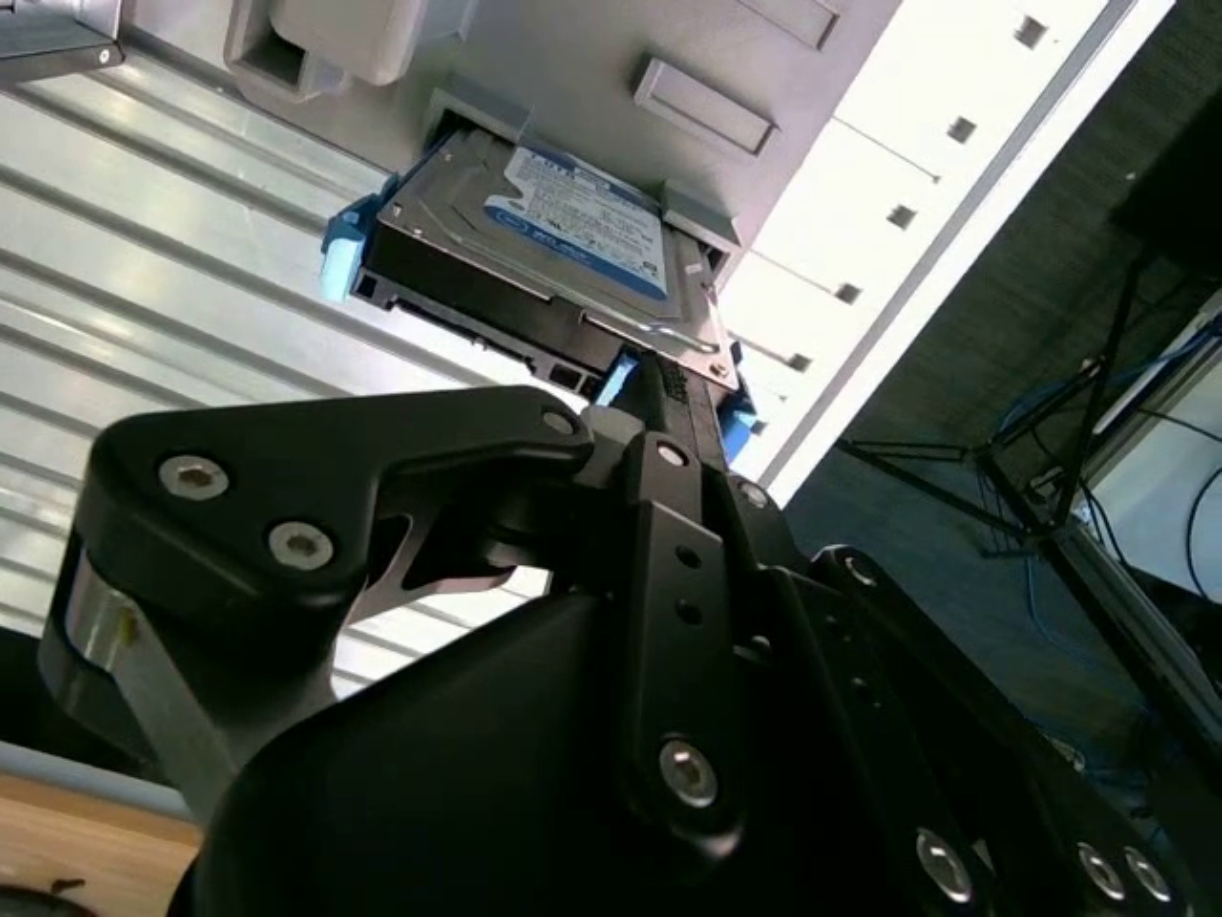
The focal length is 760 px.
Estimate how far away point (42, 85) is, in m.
0.302
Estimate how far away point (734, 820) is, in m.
0.065
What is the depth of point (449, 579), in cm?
11.1
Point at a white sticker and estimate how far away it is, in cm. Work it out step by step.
Location: (575, 211)
Endpoints: (506, 176), (664, 255)
Span in the image = √((664 − 506)² + (255 − 176)²) = 177 px
Actual span ≈ 5.7 cm
Depth = focal length × actual span ÷ span in the image = 760 × 5.7 ÷ 177 = 24.5 cm
